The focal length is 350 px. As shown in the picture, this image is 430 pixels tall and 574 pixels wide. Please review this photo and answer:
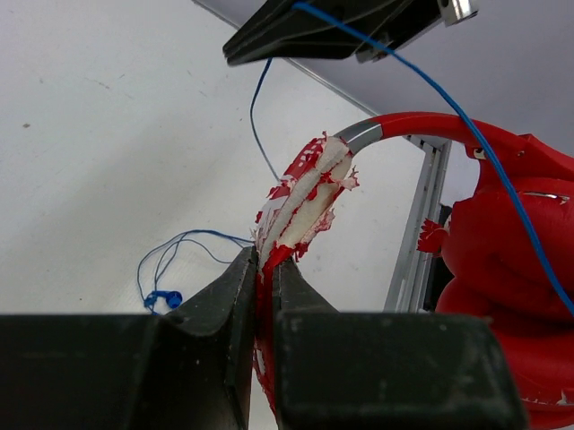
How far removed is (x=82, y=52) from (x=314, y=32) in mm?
422

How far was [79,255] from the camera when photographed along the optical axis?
35.2cm

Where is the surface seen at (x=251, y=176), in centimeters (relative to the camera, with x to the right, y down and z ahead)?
(-3.9, -5.7, 48.2)

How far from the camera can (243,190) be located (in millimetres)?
466

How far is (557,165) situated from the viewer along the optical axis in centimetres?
13.9

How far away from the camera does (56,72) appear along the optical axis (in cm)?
44.8

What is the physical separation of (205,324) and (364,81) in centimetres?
69.5

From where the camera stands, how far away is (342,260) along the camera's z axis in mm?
468

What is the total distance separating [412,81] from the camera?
65.0 centimetres

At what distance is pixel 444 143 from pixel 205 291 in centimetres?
72.4

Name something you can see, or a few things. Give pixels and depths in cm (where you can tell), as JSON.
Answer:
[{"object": "small blue plug", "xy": [174, 299]}, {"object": "headband", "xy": [413, 125], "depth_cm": 13.0}]

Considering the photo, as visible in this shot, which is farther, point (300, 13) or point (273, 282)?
point (300, 13)

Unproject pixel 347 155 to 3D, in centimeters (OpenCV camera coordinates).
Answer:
(2.3, -2.2, 12.2)

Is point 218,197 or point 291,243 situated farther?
point 218,197

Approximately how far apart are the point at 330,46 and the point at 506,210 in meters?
0.142

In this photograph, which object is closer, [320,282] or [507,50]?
[320,282]

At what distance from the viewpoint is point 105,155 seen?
1.367 ft

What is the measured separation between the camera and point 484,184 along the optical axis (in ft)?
0.510
